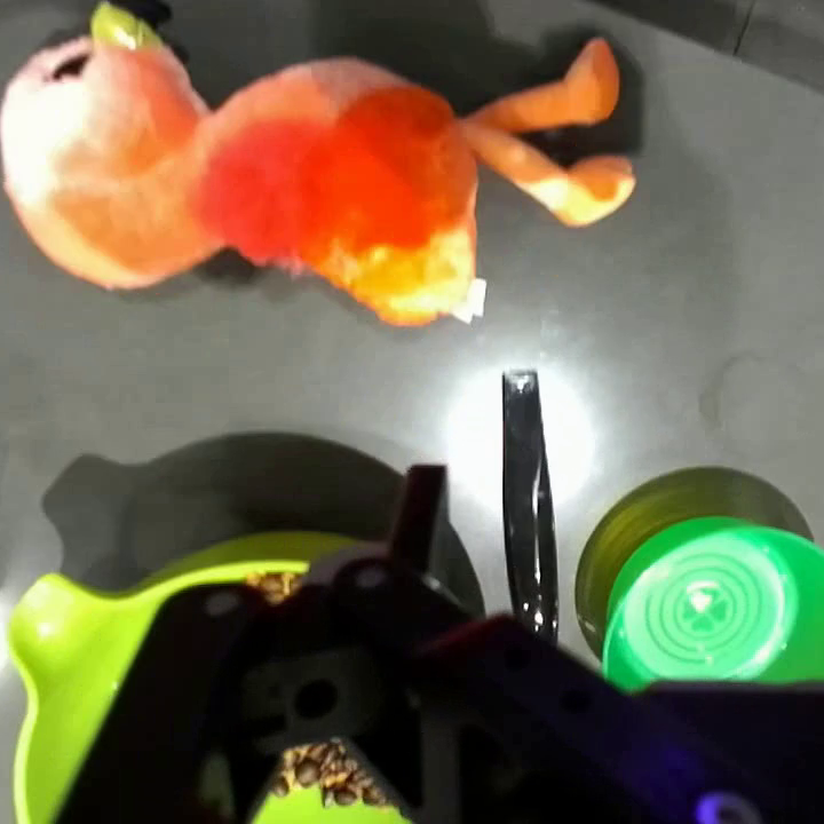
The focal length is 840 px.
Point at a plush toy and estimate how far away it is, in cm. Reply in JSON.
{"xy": [316, 175], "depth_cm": 28.6}
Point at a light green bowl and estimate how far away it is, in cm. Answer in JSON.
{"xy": [77, 627], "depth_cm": 32.2}
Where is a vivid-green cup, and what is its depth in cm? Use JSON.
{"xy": [733, 599], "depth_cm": 41.9}
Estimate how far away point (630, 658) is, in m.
0.418
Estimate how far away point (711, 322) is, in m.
0.387
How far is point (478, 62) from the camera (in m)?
0.351
